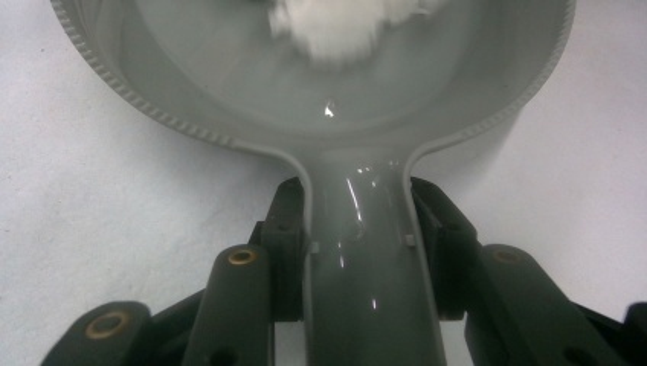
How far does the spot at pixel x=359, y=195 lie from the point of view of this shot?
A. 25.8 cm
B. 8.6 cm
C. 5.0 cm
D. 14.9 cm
B

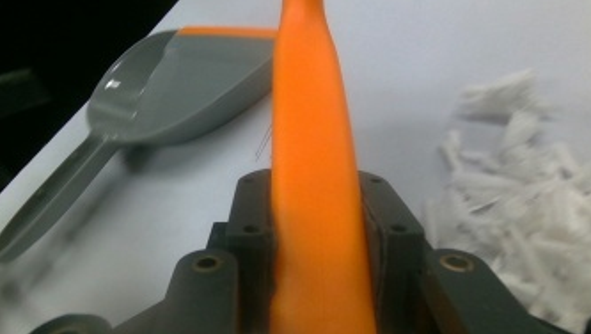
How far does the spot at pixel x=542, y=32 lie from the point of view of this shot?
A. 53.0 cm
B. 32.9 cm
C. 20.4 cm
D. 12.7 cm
C

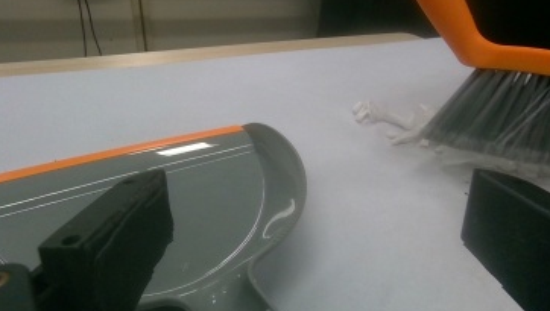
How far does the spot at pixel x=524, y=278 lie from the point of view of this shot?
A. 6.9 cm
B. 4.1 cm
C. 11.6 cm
A

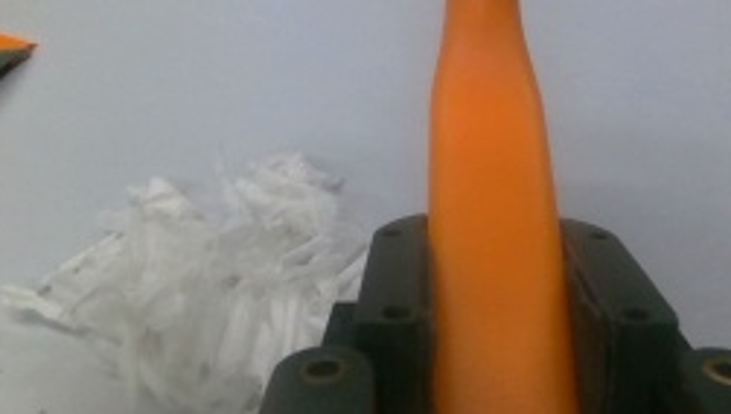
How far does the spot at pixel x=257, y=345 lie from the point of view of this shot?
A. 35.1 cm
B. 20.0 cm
B

